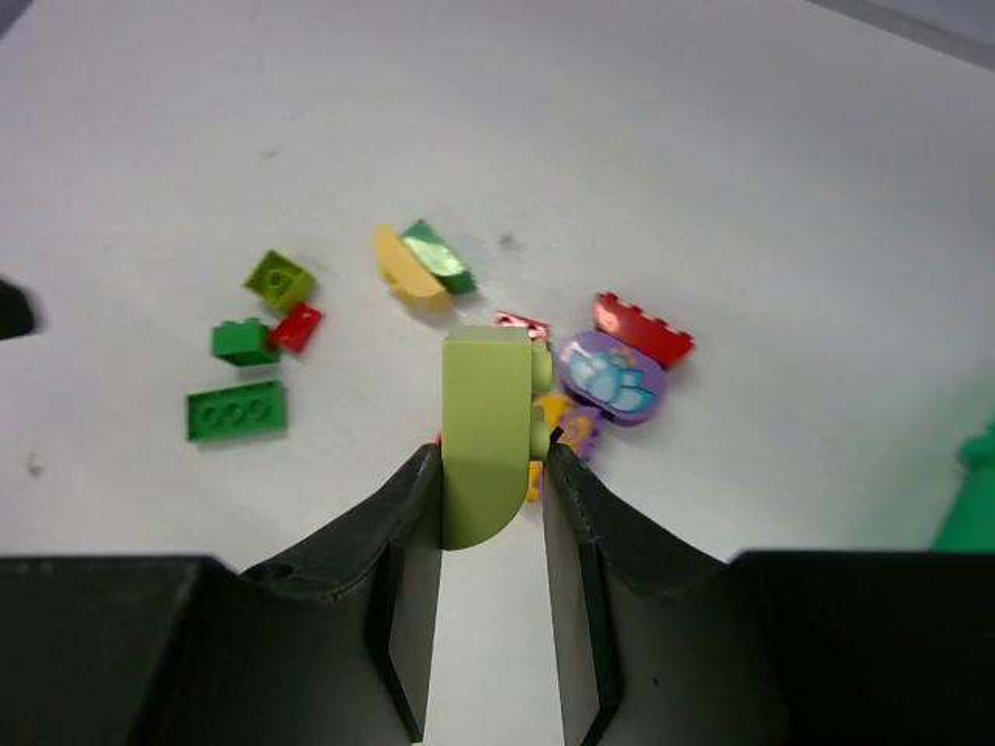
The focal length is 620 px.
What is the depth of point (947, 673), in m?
0.029
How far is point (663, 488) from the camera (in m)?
0.353
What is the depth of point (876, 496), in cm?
33.7
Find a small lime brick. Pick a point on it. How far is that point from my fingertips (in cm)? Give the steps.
Where the fingertips would meet: pixel (492, 456), depth ≈ 14.9 cm
Small lime brick: pixel (277, 278), depth ≈ 40.3 cm
Forward = object depth - fingertip depth = 40.3 - 14.9 = 25.4 cm
Right of the fingertips ≈ -14.1 cm
Down from the fingertips ≈ -8.1 cm
Straight-line distance = sqrt(forward^2 + right^2 + down^2) = sqrt(25.4^2 + (-14.1)^2 + (-8.1)^2) = 30.2 cm
